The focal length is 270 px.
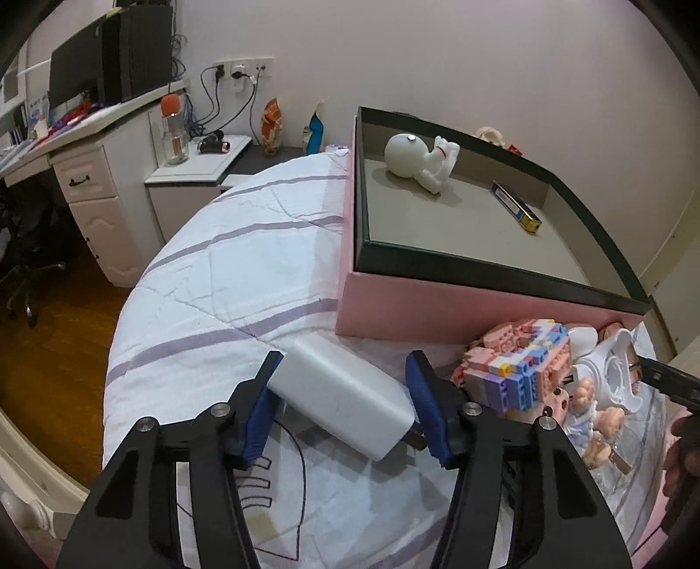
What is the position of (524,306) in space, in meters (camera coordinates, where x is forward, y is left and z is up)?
(0.112, -0.090, -0.009)

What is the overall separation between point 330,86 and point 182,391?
1081mm

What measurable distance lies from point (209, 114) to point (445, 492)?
1268mm

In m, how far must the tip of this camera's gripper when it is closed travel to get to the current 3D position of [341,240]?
0.076

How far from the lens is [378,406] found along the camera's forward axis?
0.262ft

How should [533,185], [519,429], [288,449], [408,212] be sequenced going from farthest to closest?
[533,185], [408,212], [288,449], [519,429]

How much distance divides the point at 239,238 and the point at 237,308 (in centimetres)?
5.5

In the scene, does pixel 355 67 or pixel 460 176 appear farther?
pixel 355 67

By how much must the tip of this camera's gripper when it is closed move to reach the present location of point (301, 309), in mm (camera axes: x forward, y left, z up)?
(8, 21, 24)

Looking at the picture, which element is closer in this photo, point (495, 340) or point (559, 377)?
point (559, 377)

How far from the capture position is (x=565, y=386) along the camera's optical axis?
0.090m

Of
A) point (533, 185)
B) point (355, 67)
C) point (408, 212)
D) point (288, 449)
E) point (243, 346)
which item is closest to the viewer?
point (288, 449)

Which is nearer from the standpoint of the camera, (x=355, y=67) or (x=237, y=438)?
(x=237, y=438)

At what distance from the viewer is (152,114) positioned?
1.952ft

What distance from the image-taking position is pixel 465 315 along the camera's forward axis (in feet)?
0.389

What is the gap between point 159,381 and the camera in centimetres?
9.8

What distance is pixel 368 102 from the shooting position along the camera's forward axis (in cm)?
86.2

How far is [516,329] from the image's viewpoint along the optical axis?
104mm

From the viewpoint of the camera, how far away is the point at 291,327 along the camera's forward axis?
5.12 inches

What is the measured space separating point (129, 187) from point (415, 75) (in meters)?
1.084

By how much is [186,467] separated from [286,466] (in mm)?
43

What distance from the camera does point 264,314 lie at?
0.132 m

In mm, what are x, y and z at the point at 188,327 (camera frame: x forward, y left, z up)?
(118, 78, -20)

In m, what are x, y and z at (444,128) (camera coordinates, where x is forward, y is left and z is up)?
(0.250, -0.114, 0.180)

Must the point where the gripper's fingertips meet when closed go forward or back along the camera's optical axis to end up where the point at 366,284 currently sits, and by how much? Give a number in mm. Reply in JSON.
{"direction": "back", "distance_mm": 25}

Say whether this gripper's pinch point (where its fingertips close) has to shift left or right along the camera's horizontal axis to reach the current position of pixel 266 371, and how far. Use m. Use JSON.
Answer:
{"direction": "left", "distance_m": 0.029}

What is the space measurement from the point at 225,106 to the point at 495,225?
1.103 meters
